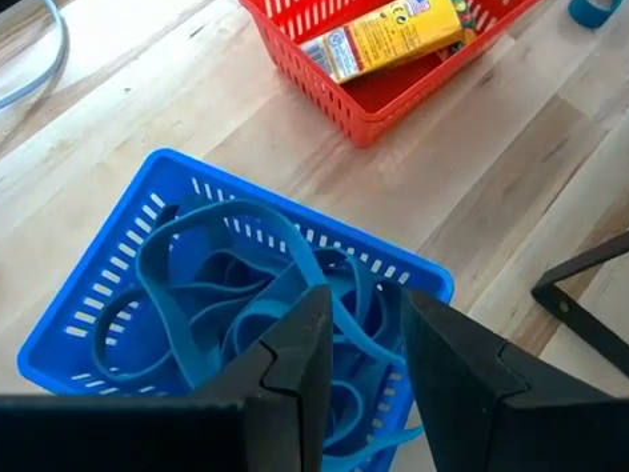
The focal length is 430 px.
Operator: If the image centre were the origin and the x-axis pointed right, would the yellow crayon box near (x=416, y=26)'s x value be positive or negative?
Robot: positive
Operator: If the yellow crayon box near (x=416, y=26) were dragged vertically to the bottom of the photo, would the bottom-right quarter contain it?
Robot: yes
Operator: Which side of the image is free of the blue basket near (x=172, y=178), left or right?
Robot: right
